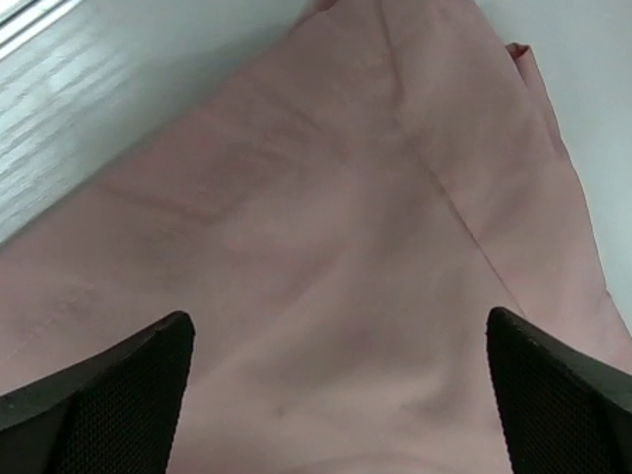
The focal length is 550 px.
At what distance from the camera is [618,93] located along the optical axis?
0.744 ft

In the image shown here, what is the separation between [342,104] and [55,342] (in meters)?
0.130

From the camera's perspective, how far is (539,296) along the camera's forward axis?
0.228 meters

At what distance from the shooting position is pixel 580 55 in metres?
0.216

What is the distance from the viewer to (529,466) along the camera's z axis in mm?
112

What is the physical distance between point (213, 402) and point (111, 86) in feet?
0.398

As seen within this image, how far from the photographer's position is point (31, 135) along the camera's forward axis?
6.78 inches

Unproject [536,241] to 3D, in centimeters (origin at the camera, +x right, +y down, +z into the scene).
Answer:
(9.1, 0.2, 22.3)

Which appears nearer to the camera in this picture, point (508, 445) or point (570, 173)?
point (508, 445)

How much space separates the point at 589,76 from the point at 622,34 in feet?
0.070

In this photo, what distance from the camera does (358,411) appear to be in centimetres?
22.7

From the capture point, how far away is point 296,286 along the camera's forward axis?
0.213 meters

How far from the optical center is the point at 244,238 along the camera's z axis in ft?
0.660

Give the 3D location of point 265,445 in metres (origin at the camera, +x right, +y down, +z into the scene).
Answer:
(-0.020, 0.084, 0.220)

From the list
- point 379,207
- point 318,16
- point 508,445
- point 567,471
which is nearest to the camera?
point 567,471

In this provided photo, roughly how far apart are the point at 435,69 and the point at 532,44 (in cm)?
4.2

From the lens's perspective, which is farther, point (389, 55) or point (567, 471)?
point (389, 55)

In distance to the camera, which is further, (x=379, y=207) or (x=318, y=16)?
(x=379, y=207)

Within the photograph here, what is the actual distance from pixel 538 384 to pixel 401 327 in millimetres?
119

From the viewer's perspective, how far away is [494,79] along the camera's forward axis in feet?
0.679

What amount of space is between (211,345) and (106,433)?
114mm

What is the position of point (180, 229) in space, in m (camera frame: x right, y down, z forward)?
(-0.047, -0.002, 0.194)

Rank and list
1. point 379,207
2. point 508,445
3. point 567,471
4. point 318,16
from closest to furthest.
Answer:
point 567,471, point 508,445, point 318,16, point 379,207
